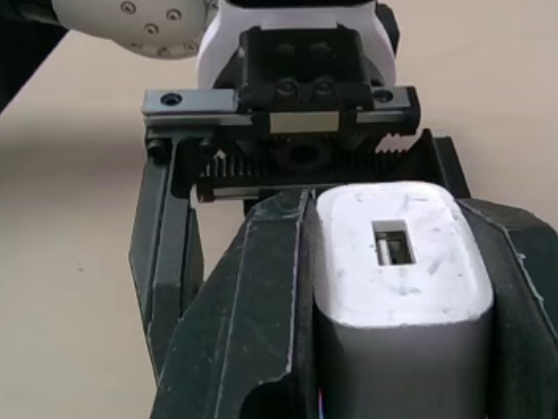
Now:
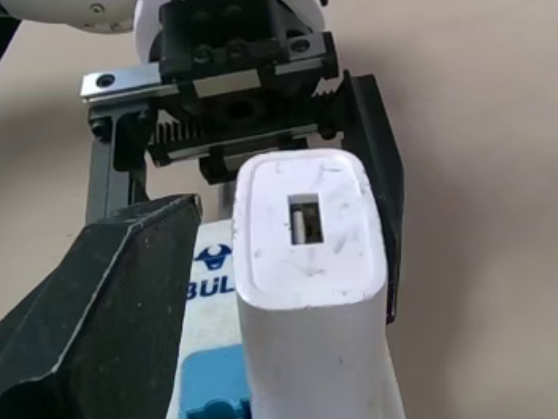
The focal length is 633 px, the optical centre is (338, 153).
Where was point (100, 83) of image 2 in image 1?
[165, 101]
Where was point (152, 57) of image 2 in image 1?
[221, 85]
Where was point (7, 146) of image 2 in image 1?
[18, 171]
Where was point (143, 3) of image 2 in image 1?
[219, 27]
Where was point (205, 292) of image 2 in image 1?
hidden
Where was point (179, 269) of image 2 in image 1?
on the gripper
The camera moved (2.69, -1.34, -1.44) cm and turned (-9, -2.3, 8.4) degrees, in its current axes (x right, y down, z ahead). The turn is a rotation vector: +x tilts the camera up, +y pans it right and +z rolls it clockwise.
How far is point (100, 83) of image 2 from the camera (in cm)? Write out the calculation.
Match in image 1: (165, 101)
Lens distortion: small
Corrected for the turn = (165, 101) rotated by (9, 2.3, -8.4) degrees = (175, 25)
Shift in x = 175 - 100 = 75 px
Pixels from centre = 175 - 338 = -163 px
Depth = (focal length * move right - pixels from centre * move ahead) / shift = (633 * 2.69 - (-163) * (-1.44)) / 75 = (1702.77 - 234.72) / 75 = 1468.05 / 75 = 19.6 cm
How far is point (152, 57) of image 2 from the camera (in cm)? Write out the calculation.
Match in image 1: (221, 85)
Lens distortion: small
Corrected for the turn = (221, 85) rotated by (9, 2.3, -8.4) degrees = (228, 0)
Shift in x = 228 - 152 = 76 px
Pixels from centre = 228 - 338 = -110 px
Depth = (focal length * move right - pixels from centre * move ahead) / shift = (633 * 2.69 - (-110) * (-1.44)) / 76 = (1702.77 - 158.4) / 76 = 1544.37 / 76 = 20.3 cm
